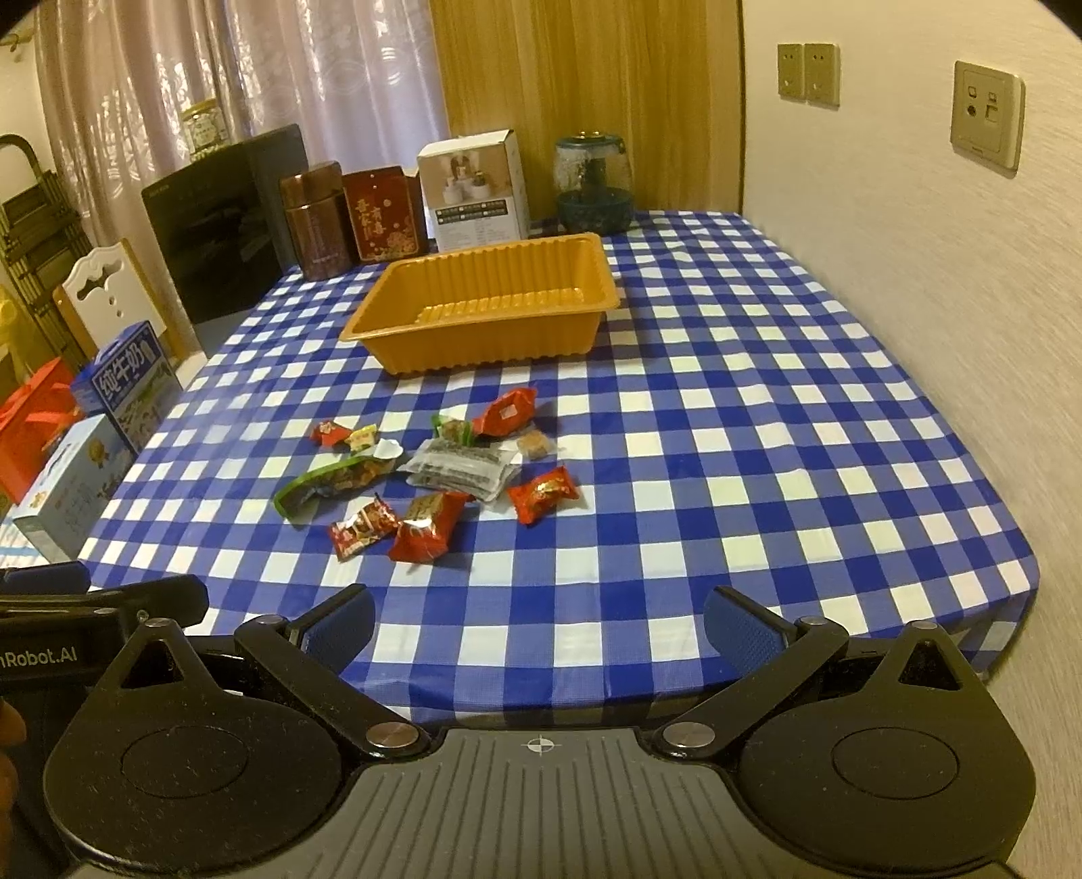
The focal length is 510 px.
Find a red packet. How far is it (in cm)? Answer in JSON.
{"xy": [531, 499], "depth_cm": 35.0}
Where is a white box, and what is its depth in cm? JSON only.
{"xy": [471, 178], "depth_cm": 65.6}
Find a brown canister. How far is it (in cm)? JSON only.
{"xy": [313, 199], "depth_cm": 68.6}
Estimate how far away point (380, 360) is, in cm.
50.2
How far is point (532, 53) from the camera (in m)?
0.620
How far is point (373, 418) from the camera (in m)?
0.470
